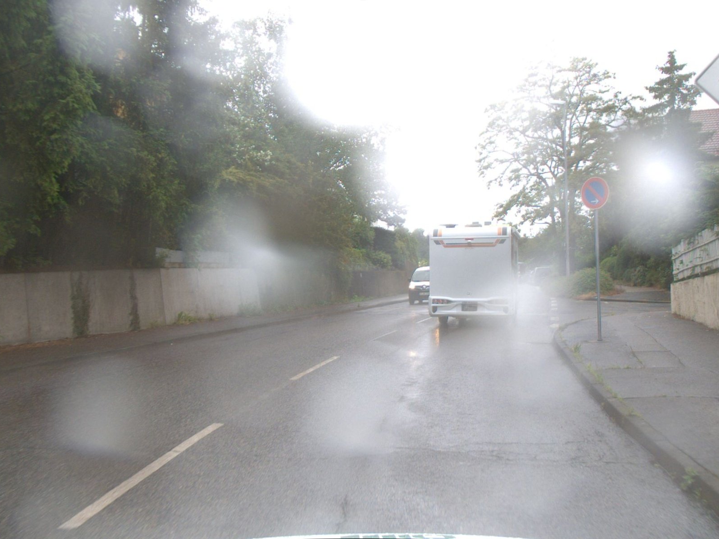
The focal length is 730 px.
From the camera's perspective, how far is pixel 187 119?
18993 mm

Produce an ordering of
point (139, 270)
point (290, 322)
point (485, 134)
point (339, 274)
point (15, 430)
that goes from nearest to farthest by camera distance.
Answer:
point (15, 430) → point (139, 270) → point (290, 322) → point (339, 274) → point (485, 134)

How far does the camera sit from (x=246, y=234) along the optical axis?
2568 centimetres

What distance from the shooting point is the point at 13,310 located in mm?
13513

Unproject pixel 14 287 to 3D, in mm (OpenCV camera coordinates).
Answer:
(-6471, 321, 13628)

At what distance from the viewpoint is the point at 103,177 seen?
569 inches

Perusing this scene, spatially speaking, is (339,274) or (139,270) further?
(339,274)

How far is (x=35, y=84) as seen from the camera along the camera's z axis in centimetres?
1090

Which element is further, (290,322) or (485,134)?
(485,134)

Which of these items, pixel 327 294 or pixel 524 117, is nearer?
pixel 327 294

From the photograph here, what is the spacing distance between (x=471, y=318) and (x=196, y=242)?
27.8ft

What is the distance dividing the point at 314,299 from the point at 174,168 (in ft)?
51.7

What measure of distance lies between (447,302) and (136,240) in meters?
8.57

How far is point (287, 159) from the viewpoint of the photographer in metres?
29.1

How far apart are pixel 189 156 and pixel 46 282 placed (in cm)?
550

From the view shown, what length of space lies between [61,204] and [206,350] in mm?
3789

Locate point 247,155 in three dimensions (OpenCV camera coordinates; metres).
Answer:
(-4.09, -3.99, 26.53)

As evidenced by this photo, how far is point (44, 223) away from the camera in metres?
14.4

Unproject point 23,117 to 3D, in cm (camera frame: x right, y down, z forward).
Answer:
(-507, -219, 1094)

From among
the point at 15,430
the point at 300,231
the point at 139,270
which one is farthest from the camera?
the point at 300,231

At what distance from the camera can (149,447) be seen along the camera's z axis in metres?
6.46

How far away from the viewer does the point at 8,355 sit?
12226 millimetres

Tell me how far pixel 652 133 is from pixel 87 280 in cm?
1344
